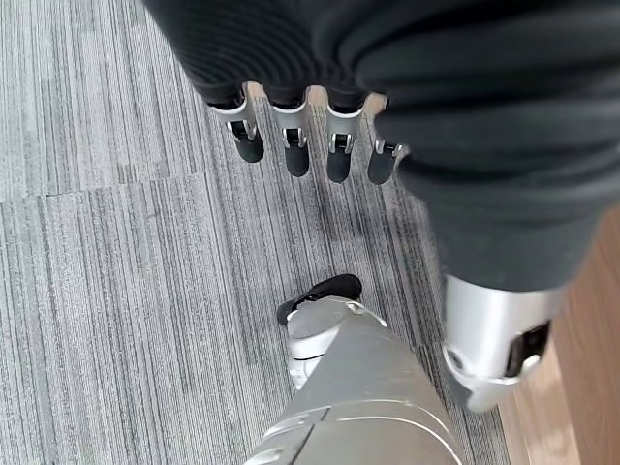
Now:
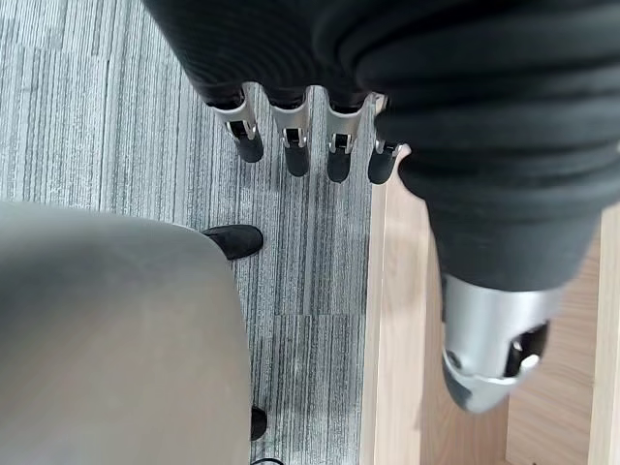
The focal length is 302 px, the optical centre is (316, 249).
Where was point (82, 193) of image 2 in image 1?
[211, 284]
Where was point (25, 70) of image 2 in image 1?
[147, 200]
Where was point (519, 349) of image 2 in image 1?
on the gripper
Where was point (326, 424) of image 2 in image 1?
[470, 450]
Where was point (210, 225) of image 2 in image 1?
[314, 283]
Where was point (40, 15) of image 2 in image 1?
[147, 155]
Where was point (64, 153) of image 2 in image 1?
[191, 256]
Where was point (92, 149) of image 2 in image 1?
[210, 247]
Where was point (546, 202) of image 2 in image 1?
on the gripper
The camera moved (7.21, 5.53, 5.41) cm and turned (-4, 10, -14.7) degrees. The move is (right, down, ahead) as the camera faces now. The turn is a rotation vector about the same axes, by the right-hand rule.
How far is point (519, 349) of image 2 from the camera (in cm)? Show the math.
Match in image 1: it moves with the camera, so can't triangulate
Depth ~ 6.9 cm
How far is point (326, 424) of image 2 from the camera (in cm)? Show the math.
Match in image 1: (470, 450)
Lens distortion: small
Without the rotation = (470, 450) rotated by (4, -10, 14.7) degrees = (357, 434)
Disparity in x = 357 - 326 = 31 px
Pixels from centre = 357 - 316 = 41 px
Depth = (focal length * move right - pixels from centre * move ahead) / disparity = (302 * 7.21 - 41 * 5.41) / 31 = (2177.42 - 221.81) / 31 = 1955.61 / 31 = 63.1 cm
